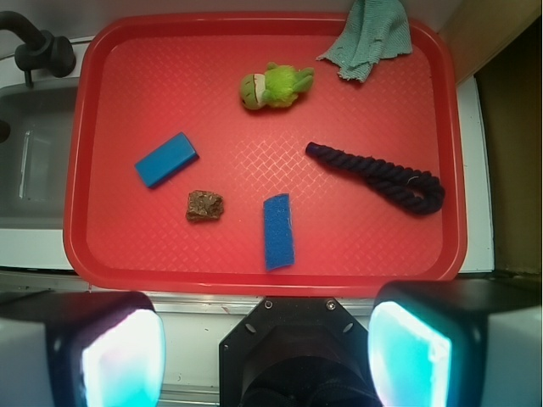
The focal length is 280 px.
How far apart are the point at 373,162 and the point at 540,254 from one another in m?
0.19

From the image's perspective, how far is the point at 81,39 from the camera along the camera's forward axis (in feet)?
1.10

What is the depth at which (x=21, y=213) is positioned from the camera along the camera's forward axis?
31.9 cm

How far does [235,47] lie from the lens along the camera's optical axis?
329mm

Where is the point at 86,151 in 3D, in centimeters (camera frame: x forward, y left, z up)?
(31.6, 19.8, 6.5)

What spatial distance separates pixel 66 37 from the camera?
0.34 m

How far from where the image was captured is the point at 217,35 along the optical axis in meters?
0.33

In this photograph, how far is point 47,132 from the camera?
327 millimetres

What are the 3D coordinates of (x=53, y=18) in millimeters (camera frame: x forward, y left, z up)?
(309, 251, 233)

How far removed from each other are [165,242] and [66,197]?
12.4 cm

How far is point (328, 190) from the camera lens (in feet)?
1.03

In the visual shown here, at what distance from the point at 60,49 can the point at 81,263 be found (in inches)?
10.00

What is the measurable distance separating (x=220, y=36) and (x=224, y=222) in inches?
8.90

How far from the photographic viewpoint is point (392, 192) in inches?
11.87

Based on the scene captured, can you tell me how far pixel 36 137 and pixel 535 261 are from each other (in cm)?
58.0

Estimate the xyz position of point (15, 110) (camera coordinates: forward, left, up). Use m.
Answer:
(0.329, 0.311, 0.125)

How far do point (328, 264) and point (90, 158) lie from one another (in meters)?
0.30

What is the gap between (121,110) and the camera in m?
0.32
